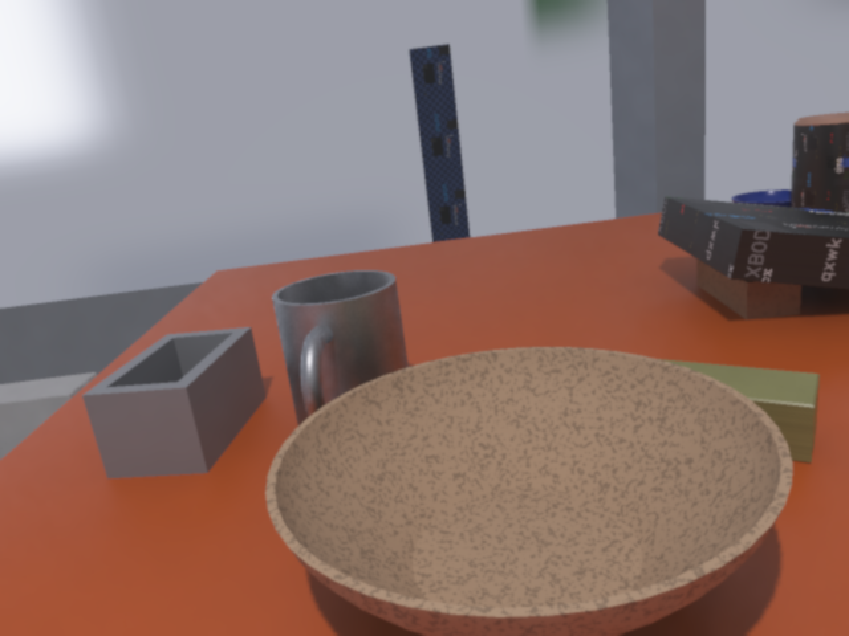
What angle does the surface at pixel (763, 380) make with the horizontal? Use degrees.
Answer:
0
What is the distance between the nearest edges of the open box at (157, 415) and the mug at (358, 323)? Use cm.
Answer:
4
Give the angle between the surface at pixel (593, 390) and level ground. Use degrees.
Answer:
53
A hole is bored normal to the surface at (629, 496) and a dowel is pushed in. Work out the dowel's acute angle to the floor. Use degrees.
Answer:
51
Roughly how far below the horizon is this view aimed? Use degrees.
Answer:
18
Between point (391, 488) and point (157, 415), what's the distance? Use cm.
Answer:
14
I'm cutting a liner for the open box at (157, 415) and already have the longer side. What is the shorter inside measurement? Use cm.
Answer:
4
